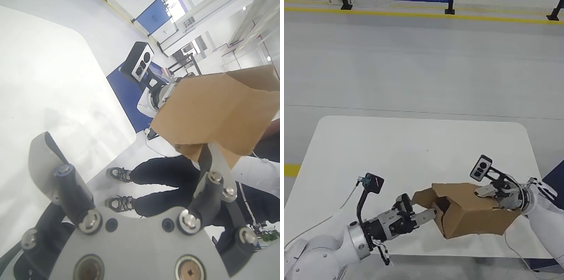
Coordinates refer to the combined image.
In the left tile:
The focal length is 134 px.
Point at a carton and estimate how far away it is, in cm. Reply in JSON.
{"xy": [216, 111], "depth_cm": 11.4}
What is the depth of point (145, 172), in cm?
104.0
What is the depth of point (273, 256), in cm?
19.2
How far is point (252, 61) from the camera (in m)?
5.686
